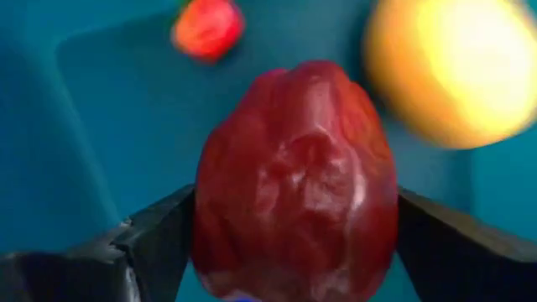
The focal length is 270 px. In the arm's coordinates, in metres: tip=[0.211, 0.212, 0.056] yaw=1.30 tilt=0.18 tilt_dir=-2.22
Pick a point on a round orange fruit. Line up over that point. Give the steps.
Round orange fruit: at (454, 71)
Spot straight below the gripper: (294, 197)
Offset right in the picture: about 0.056 m
Offset up in the picture: about 0.049 m
Picture right, in the arm's axes = (cos(yaw), sin(yaw)) = (cos(1.30), sin(1.30)) = (0.267, 0.964)
Picture up, in the arm's axes = (-sin(yaw), cos(yaw)) = (-0.964, 0.267)
Move = offset right * picture right + offset up * picture up = 0.056 * (0.267, 0.964) + 0.049 * (-0.964, 0.267) = (-0.032, 0.067) m
New position = tip + move = (0.211, 0.212) + (-0.032, 0.067) = (0.179, 0.279) m
Distance to move = sqrt((-0.032)^2 + 0.067^2) = 0.074 m
Lined up before the move (within 0.02 m)? 0.074 >= 0.02, so no
